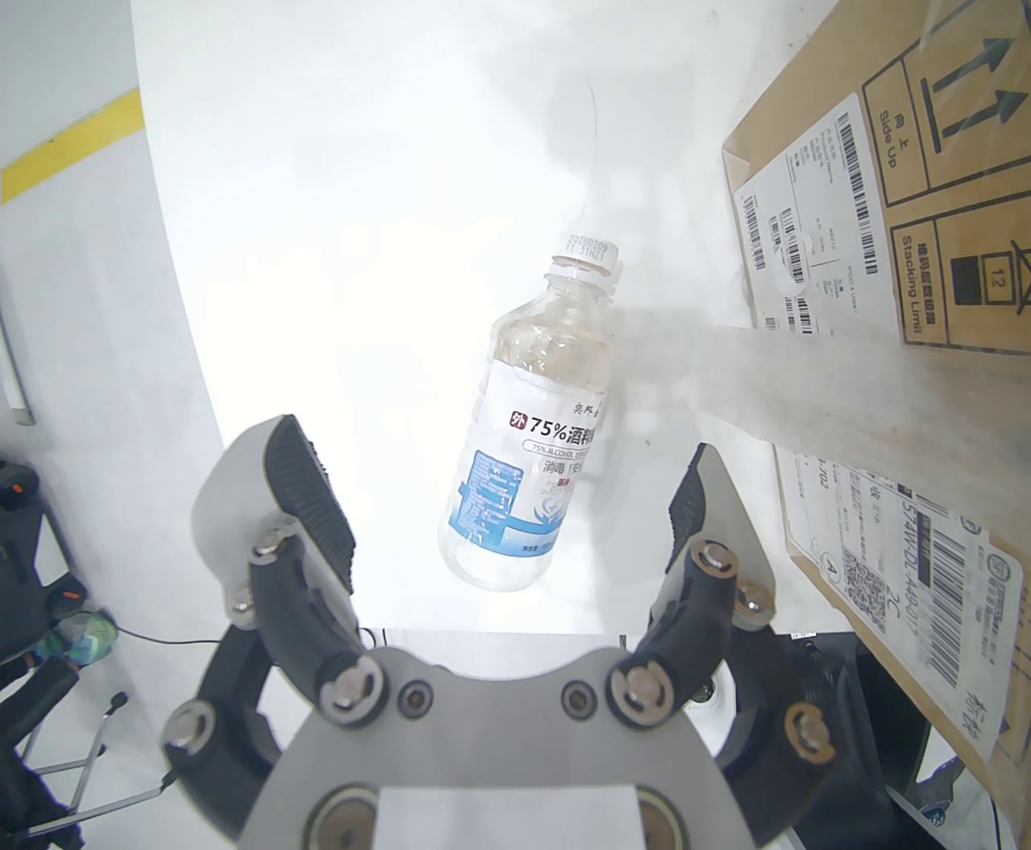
From the camera's view, does putting your hand on the left side of the white shipping label at (810, 220) and pushing move the white shipping label at (810, 220) toward the bottle at (538, 411)?
Answer:
no
If something is placed just left of the white shipping label at (810, 220) in the picture, is it on the side of the white shipping label at (810, 220) that faces the bottle at (538, 411)?
Answer:
yes
